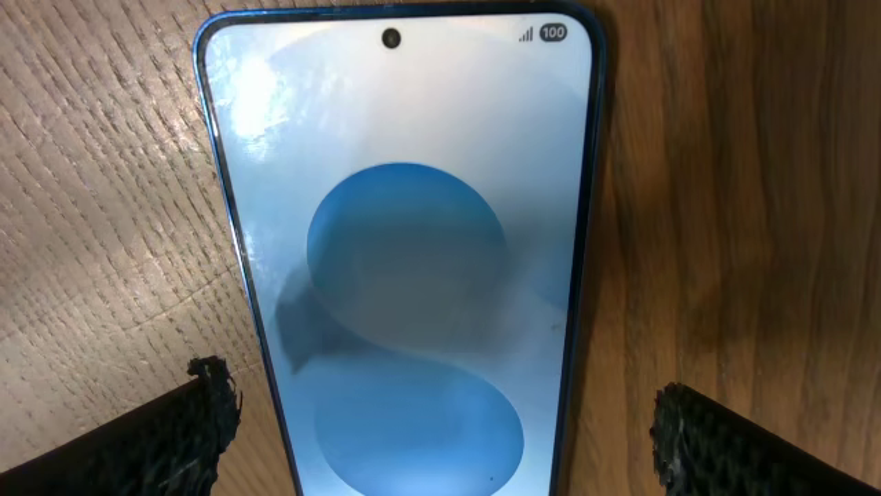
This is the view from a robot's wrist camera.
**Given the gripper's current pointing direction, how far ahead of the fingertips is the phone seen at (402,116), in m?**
0.017

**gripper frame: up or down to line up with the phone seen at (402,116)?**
up

